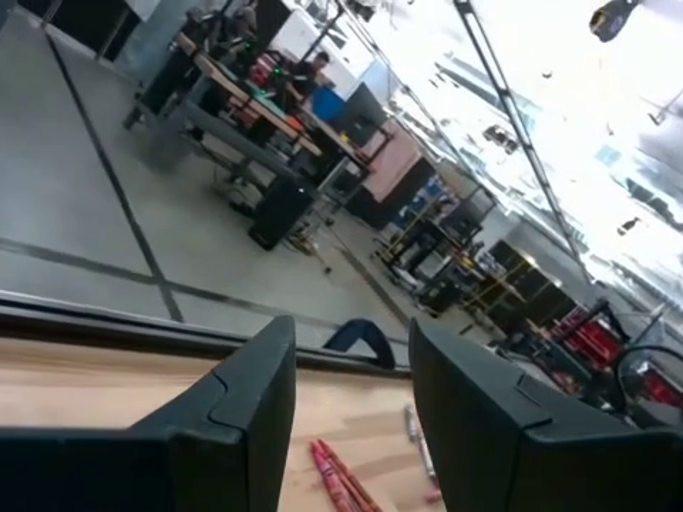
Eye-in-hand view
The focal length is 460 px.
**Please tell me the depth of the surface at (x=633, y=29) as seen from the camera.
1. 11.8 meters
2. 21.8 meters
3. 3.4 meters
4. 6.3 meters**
3.

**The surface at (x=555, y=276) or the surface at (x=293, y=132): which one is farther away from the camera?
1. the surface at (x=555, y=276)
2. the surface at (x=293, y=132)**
1.

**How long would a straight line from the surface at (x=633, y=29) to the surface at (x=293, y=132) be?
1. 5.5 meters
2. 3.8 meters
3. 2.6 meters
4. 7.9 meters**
3.

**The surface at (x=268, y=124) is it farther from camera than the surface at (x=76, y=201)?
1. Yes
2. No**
1.

